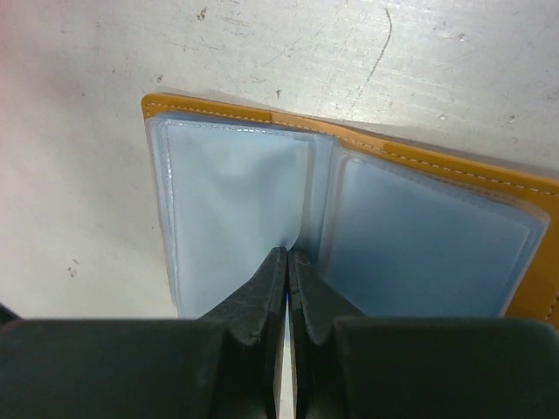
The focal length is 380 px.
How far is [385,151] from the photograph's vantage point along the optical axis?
114 mm

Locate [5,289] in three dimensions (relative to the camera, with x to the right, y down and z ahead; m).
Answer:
(-0.248, 0.073, 0.351)

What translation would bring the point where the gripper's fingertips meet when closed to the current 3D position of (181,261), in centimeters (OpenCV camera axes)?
(-4.7, 0.5, 2.3)

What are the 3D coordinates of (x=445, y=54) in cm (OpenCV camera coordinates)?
(4.5, -4.2, 10.0)

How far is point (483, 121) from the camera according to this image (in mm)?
103

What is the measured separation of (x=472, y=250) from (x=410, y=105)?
1.80 inches

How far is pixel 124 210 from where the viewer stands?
20.5 centimetres

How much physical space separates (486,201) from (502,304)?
0.099ft

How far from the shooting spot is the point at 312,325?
0.074m

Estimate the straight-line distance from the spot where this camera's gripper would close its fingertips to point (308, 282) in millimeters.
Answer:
46

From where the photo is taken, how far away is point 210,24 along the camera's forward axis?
132 mm

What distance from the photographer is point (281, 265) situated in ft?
0.404

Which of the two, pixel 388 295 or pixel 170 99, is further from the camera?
pixel 170 99

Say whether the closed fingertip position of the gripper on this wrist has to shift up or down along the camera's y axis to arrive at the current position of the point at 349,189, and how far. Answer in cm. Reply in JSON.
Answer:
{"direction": "up", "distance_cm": 2.4}

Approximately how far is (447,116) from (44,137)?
209 mm

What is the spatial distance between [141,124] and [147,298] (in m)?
0.112

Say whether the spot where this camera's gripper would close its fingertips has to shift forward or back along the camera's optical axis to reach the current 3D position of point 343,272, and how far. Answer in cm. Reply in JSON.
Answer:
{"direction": "back", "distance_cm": 1.8}

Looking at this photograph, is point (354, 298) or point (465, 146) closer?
point (465, 146)

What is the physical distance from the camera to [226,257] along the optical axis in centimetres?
16.2

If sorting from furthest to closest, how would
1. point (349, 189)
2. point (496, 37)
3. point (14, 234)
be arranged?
point (14, 234), point (349, 189), point (496, 37)

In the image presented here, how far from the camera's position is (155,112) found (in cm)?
16.0

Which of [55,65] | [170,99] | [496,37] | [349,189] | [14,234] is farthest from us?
[14,234]

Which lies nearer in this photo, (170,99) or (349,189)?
(349,189)

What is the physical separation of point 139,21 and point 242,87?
0.051 meters

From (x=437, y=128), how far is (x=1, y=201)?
0.297m

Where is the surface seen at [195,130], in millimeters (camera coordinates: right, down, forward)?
(-31, -29, 143)

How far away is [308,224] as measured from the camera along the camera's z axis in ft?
0.450
